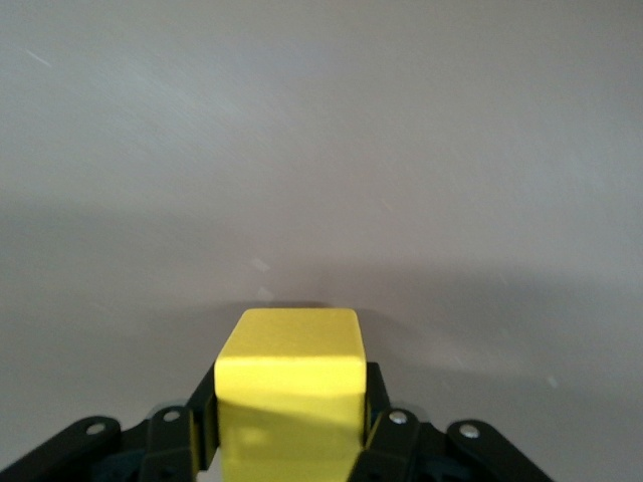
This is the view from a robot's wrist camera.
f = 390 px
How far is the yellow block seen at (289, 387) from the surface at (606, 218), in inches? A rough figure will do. 6
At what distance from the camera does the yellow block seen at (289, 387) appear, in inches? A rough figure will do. 5
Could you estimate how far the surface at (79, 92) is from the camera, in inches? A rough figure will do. 7
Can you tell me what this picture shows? A black gripper holds a bright yellow block with rounded edges in front of a plain grey surface.
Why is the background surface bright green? It's actually grey, not green.
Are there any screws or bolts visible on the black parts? Yes, a few silver screw heads can be seen on them.
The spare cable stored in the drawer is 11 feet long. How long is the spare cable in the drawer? The spare cable is 11 feet long.
